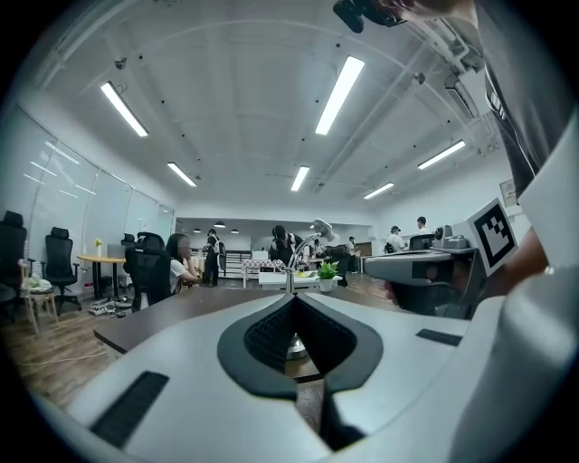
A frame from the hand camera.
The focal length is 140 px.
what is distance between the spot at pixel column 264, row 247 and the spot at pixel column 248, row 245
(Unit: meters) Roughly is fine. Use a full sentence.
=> The Euclidean distance from the spot at pixel column 264, row 247 to the spot at pixel column 248, row 245 measures 0.8 metres.
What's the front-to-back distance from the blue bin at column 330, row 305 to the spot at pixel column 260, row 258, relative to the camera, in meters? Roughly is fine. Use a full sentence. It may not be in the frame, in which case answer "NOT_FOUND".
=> NOT_FOUND
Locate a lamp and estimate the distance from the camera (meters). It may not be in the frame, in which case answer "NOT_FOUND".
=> column 290, row 281, 0.4 metres
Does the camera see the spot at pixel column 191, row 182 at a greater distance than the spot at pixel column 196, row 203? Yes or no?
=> no
